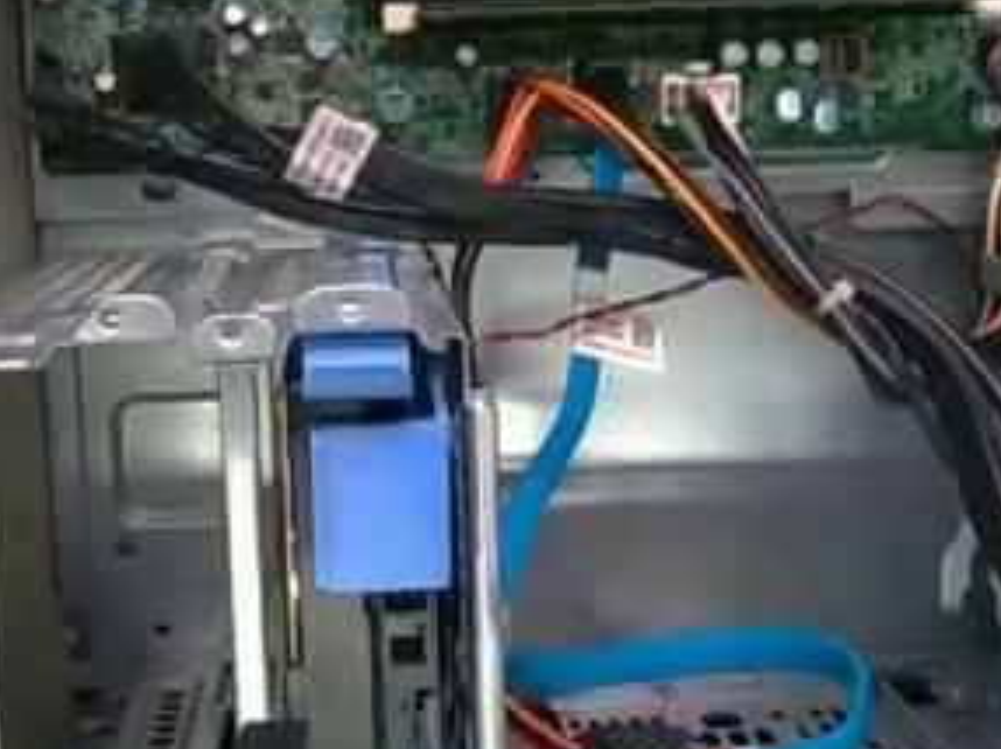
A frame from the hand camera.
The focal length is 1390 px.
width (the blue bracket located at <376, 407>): 22 mm
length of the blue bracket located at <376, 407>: 40 mm
